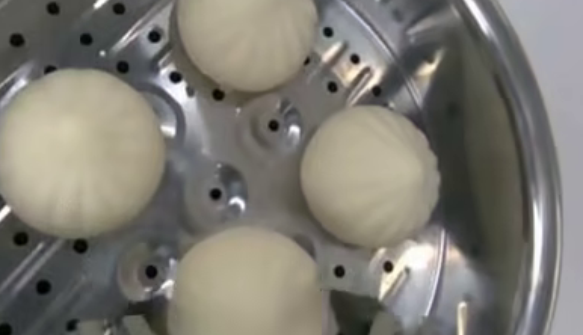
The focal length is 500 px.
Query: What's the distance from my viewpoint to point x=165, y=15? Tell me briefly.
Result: 26.4 cm.
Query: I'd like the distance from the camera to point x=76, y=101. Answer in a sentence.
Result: Point x=76, y=101 sits about 19.2 cm away.
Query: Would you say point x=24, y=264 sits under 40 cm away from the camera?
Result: Yes.
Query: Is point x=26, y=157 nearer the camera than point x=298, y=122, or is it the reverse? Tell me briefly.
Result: Point x=26, y=157.
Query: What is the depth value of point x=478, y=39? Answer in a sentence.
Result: The camera is 25.5 cm from point x=478, y=39.
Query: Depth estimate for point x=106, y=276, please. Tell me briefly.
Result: About 22.5 cm.
